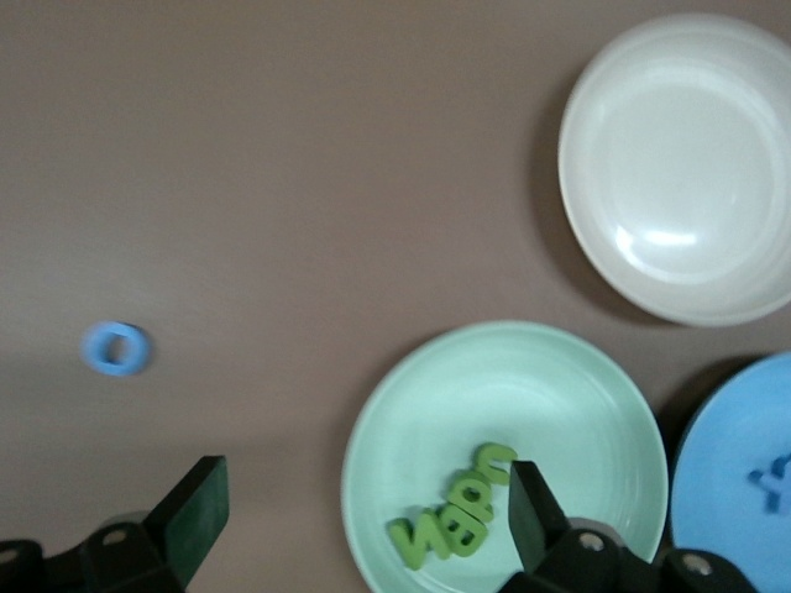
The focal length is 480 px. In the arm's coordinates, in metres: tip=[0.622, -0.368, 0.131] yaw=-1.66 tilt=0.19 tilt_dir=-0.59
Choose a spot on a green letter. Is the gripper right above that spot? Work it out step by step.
Green letter: pixel (410, 542)
Spot straight below the gripper: (364, 423)
Error right in the image: about 0.027 m
Error up in the image: about -0.074 m
Image right, in the arm's axes = (cos(yaw), sin(yaw)) = (cos(-1.66), sin(-1.66)) = (-0.089, -0.996)
Image up, in the arm's axes = (-sin(yaw), cos(yaw)) = (0.996, -0.089)
Move = error right * image right + error up * image up = 0.027 * (-0.089, -0.996) + (-0.074) * (0.996, -0.089) = (-0.076, -0.020) m
Target = tip + move = (0.622, -0.368) + (-0.076, -0.020) = (0.546, -0.388) m
Length of the move = sqrt((-0.076)^2 + (-0.020)^2) = 0.079 m
Lined up (within 0.02 m)? 0.079 >= 0.02, so no
